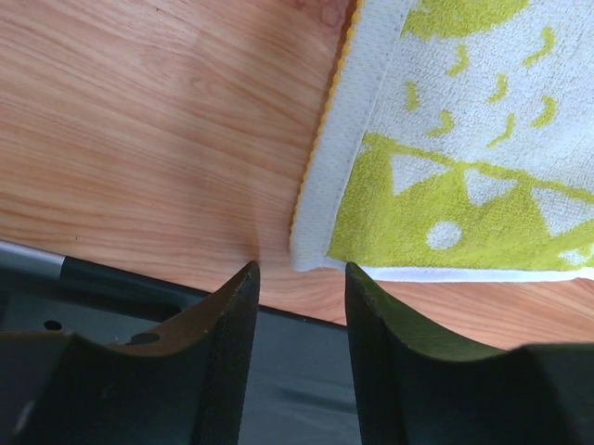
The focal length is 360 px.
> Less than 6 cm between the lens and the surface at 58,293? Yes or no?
No
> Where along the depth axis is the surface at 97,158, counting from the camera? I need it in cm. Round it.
Its depth is about 12 cm.
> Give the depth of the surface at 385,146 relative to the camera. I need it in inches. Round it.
I'd estimate 5 in.
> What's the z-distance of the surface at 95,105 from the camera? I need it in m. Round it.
I'd say 0.11 m.
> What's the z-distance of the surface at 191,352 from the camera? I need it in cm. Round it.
About 6 cm from the camera.
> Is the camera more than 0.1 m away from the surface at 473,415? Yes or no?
No
